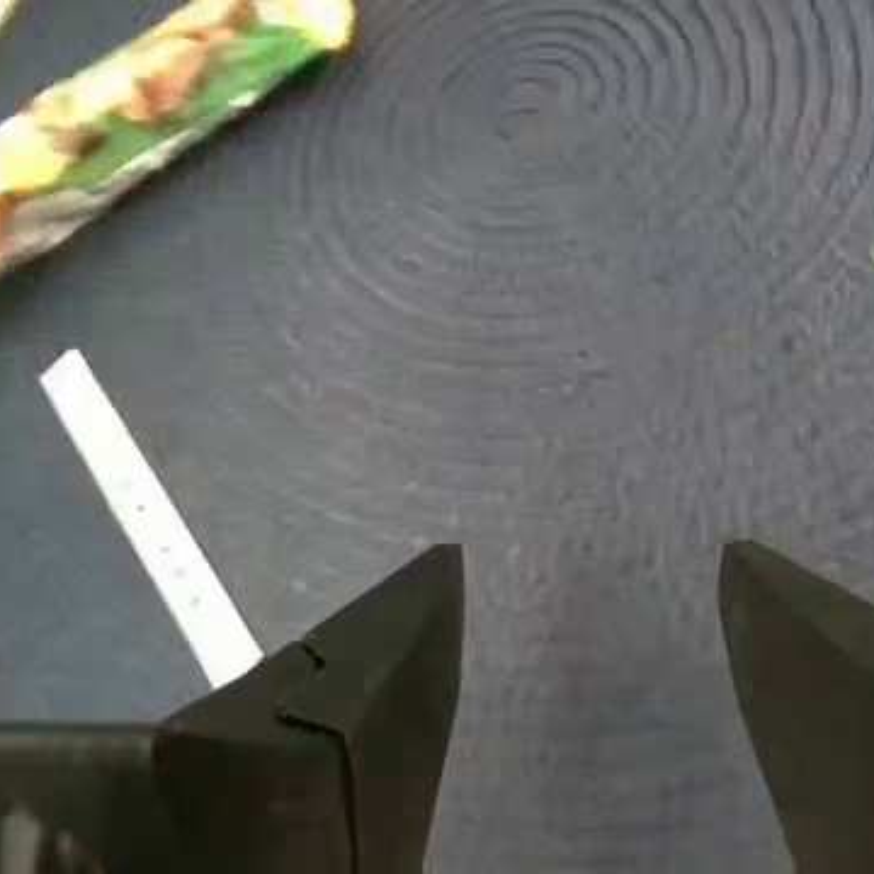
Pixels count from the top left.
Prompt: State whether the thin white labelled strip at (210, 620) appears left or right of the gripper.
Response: Left.

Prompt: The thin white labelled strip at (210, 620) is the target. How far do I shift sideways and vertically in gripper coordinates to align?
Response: Left 7.4 centimeters / down 3.3 centimeters.

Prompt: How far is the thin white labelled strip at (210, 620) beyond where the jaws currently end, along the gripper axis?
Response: 4.1 centimeters.

